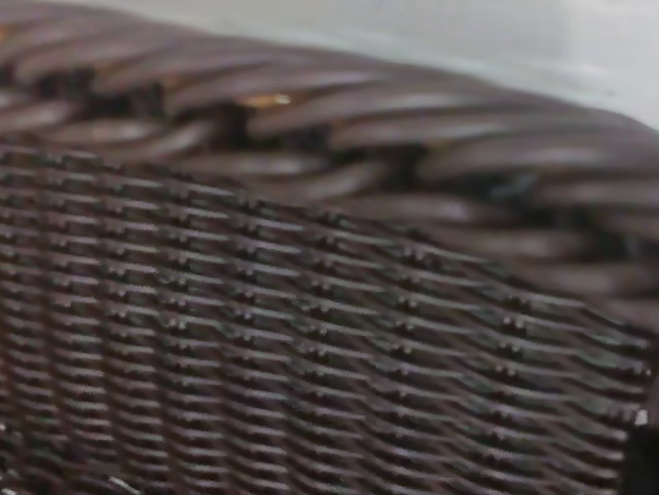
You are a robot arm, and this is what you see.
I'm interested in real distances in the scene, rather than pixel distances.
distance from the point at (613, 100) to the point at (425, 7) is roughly 0.048m
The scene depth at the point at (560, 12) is 0.189m.
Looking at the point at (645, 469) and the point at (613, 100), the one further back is the point at (613, 100).
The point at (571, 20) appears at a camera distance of 0.188m.
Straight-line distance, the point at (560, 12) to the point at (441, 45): 0.028m.
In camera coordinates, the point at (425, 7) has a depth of 0.203m.
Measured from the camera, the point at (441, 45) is 0.203m away.
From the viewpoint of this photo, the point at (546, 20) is 0.190m away.
